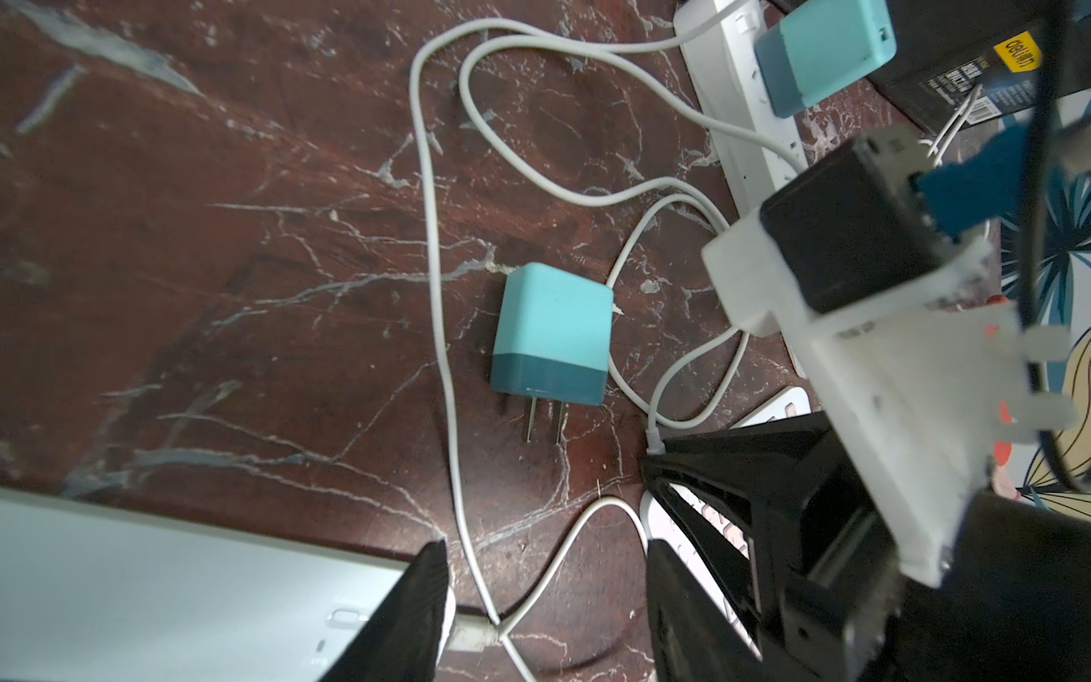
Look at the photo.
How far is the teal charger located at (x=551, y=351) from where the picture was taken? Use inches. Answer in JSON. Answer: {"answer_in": 5.3}
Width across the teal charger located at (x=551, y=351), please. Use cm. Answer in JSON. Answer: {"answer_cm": 4.3}
